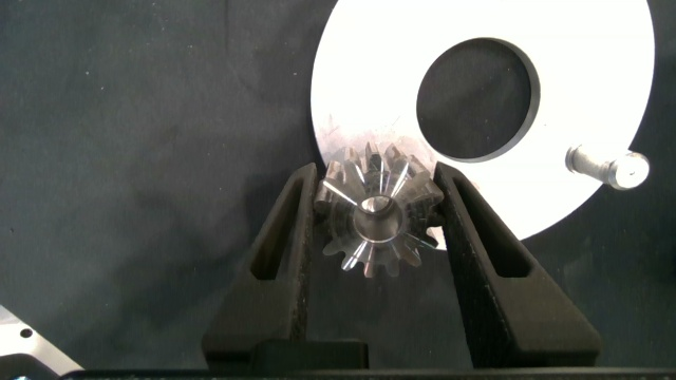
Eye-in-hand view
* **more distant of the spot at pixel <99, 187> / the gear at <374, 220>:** the spot at pixel <99, 187>
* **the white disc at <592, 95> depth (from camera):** 0.138 m
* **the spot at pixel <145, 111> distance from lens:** 0.155 m
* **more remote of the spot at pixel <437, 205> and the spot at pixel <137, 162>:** the spot at pixel <137, 162>
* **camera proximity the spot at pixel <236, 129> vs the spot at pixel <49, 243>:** the spot at pixel <236, 129>
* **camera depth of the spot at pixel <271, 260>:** 0.087 m
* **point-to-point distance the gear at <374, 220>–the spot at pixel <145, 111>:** 0.119 m
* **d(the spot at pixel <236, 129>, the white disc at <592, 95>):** 0.151 m
